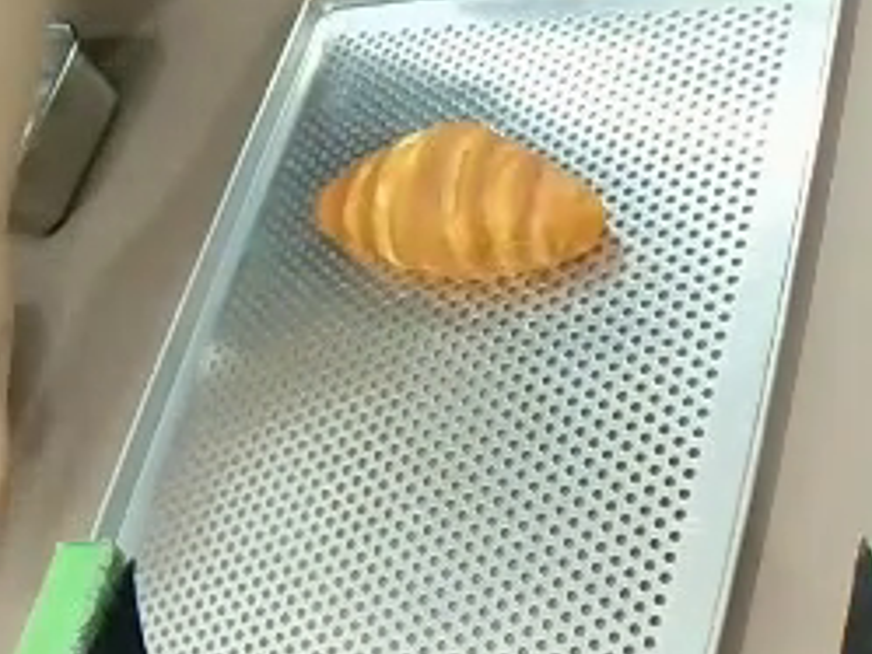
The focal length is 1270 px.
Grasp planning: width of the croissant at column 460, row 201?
I'd estimate 7.2 cm.
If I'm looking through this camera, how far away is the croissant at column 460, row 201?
Around 52.9 cm.
